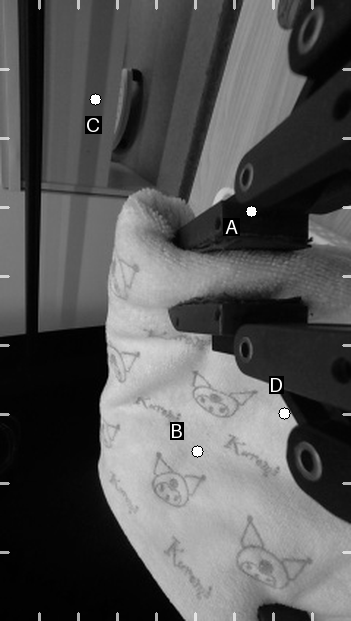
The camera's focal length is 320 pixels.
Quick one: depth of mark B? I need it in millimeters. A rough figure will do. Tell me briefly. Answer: 140 millimeters, roughly.
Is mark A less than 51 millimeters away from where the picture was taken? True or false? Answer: False
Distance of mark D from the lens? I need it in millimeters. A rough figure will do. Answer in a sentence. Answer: The camera is 104 millimeters from mark D.
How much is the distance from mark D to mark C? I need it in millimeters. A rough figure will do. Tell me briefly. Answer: Roughly 1377 millimeters.
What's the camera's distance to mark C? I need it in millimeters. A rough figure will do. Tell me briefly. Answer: Approximately 1164 millimeters.
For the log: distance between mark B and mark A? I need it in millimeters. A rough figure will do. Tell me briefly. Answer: Somewhere around 107 millimeters.
